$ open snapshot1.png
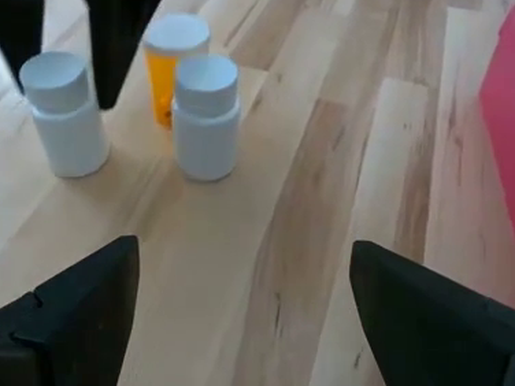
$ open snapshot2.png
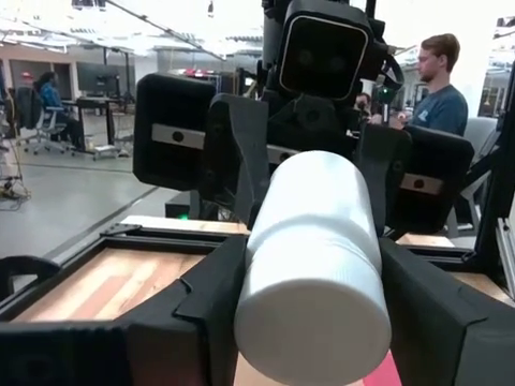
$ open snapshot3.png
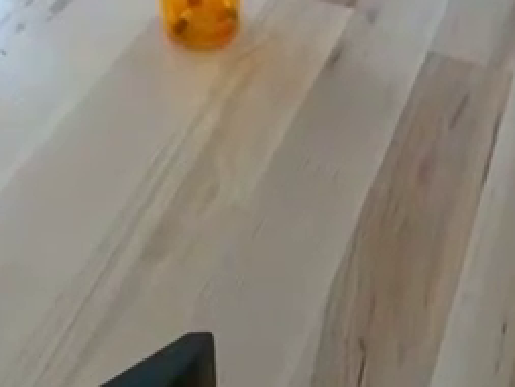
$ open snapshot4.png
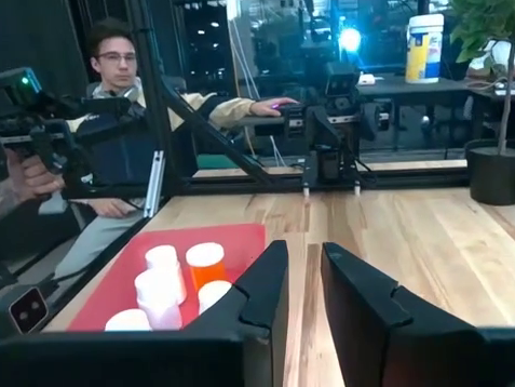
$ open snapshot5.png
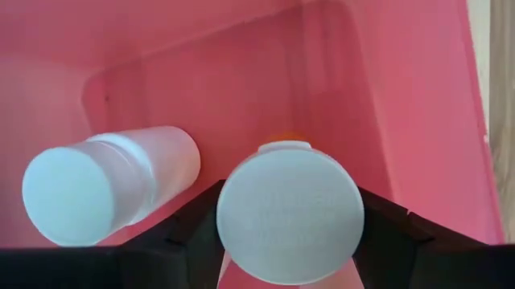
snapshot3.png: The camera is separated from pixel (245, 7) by 353 mm.
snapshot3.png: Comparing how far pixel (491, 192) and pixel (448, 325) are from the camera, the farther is pixel (491, 192).
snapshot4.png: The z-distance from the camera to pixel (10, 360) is 37 mm.
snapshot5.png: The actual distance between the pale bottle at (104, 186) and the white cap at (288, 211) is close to 60 mm.
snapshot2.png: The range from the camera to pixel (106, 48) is 5401 mm.
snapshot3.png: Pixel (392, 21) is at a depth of 347 mm.
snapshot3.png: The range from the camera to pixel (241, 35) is 338 mm.
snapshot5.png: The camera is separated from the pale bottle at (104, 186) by 84 mm.
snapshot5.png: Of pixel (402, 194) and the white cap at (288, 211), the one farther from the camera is pixel (402, 194).
